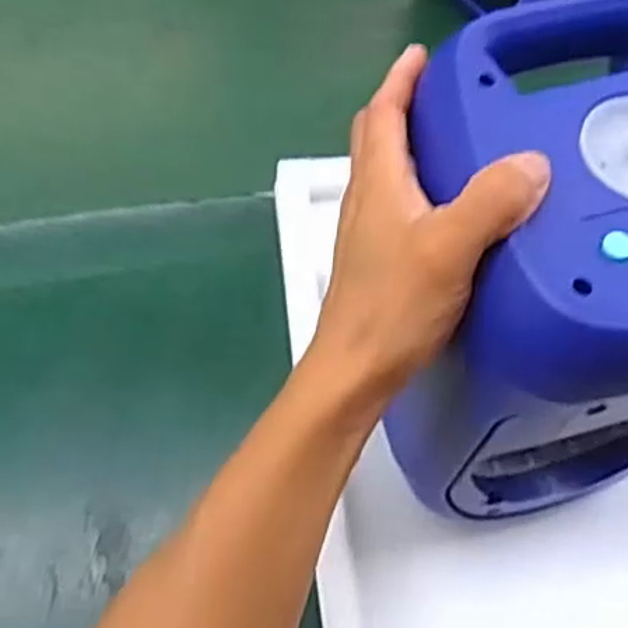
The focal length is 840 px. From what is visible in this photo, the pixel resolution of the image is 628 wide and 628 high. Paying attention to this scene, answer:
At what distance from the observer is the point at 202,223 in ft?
1.92

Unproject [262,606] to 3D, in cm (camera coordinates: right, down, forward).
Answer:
(-2.0, 10.9, 31.9)

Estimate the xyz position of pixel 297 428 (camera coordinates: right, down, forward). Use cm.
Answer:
(-0.6, 4.3, 32.2)

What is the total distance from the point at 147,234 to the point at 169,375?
10.3 centimetres

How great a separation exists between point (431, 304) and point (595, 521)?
27.8 cm

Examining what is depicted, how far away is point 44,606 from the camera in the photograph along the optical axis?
1.589ft

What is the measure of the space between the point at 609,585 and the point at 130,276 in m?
0.36

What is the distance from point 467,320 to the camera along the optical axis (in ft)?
1.06

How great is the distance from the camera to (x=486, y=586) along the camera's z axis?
502 millimetres

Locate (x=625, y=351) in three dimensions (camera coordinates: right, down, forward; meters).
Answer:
(0.109, 0.013, 0.296)

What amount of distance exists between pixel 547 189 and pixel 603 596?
30.2cm

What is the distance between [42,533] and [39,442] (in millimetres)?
55

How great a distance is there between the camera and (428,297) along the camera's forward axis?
308mm

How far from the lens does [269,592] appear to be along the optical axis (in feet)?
1.05

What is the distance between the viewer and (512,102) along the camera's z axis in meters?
0.34

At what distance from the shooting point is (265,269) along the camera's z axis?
1.867ft

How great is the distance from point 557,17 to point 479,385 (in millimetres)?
165

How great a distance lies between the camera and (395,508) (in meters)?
0.50
